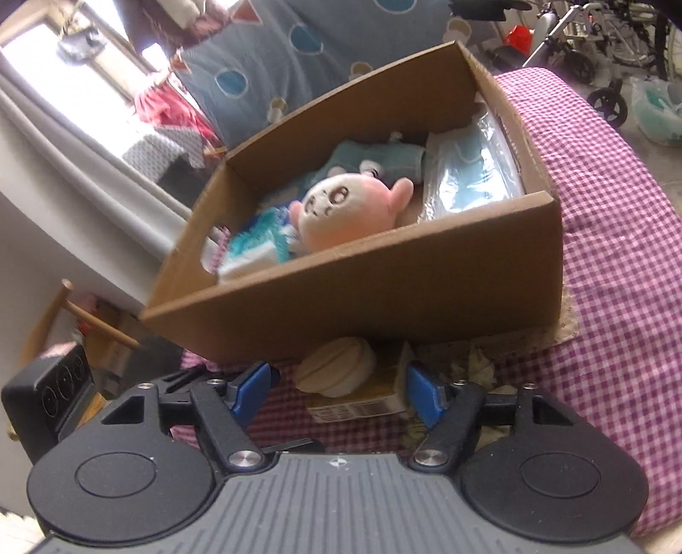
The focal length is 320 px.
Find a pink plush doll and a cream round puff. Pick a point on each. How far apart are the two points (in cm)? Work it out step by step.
Pink plush doll: pixel (345, 212), depth ≈ 25.9 cm
Cream round puff: pixel (336, 370), depth ≈ 19.9 cm
Gap across the image ≈ 11.6 cm
Depth gap = 25.9 − 19.9 = 6.0 cm
Total distance = √(gap across the image² + depth gap²) = √(11.6² + 6.0²) = 13.1 cm
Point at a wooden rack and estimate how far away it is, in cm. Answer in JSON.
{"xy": [82, 314], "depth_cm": 60.9}
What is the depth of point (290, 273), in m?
0.173
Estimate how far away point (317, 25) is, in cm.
113.9
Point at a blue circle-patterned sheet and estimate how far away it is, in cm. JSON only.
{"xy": [298, 46], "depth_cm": 124.8}
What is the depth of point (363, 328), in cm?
21.9
